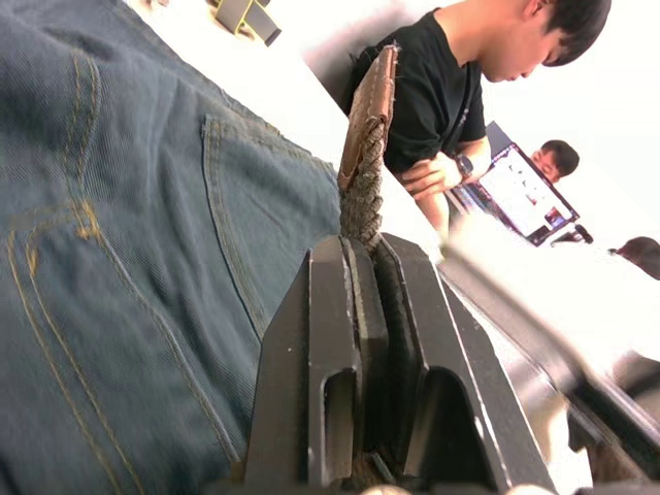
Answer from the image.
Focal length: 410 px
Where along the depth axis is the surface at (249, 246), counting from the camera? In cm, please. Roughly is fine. The surface at (249, 246) has a depth from the camera of 26cm.
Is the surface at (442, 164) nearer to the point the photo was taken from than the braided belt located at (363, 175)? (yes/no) No
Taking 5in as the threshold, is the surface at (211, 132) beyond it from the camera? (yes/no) Yes
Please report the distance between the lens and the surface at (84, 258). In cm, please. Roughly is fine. Measured from the camera, the surface at (84, 258) is 16cm away.
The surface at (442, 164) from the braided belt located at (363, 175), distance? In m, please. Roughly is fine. The straight-line distance between the surface at (442, 164) and the braided belt located at (363, 175) is 0.82m.
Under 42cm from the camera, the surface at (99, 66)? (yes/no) Yes
